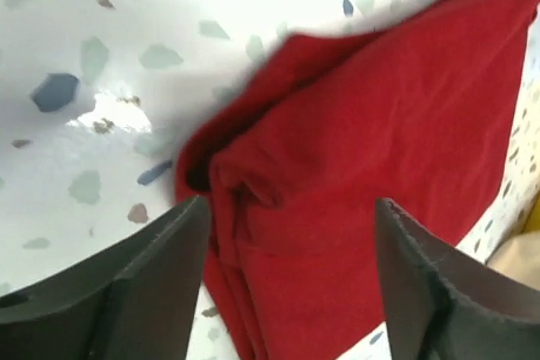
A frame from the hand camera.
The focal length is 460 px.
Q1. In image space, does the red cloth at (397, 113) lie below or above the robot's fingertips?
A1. The red cloth at (397, 113) appears above the robot's fingertips in the picture.

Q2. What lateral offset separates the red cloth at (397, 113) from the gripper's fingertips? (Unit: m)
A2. It comes to 0.052 metres right.

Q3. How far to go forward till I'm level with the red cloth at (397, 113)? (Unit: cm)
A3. I'd say 8.6 centimetres.

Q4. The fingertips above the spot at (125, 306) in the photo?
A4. Yes.

